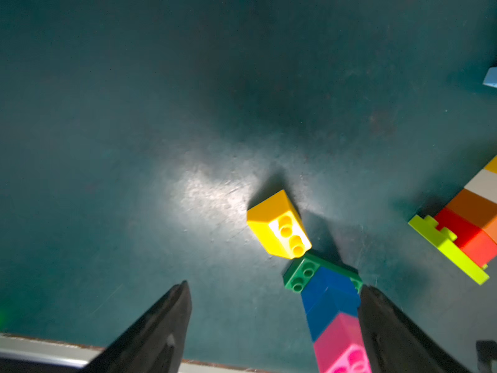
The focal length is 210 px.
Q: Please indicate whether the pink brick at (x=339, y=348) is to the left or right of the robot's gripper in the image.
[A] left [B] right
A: B
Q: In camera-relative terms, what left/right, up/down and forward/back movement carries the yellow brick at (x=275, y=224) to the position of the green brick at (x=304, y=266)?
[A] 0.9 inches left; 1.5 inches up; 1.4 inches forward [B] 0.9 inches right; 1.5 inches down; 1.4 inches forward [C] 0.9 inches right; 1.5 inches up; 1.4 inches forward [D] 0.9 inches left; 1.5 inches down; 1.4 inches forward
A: B
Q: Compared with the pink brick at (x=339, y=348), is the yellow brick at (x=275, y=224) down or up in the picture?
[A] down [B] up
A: B
